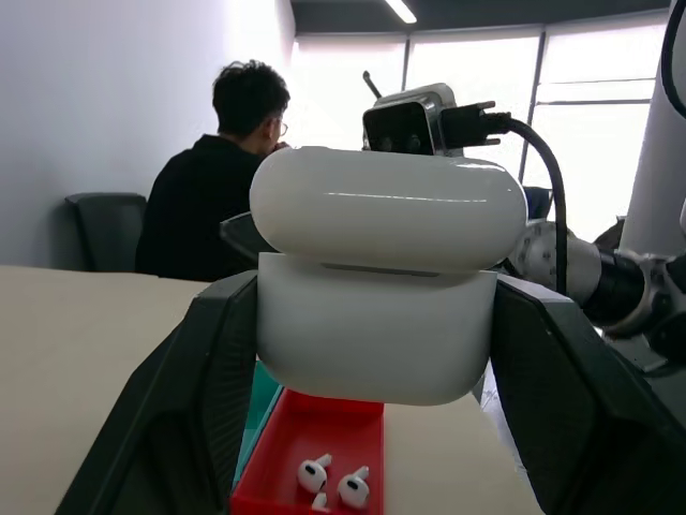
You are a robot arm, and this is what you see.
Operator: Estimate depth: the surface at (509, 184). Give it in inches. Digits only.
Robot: 3.2
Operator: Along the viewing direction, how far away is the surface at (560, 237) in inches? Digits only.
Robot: 10.0
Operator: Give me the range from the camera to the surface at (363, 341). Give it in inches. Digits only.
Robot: 3.4
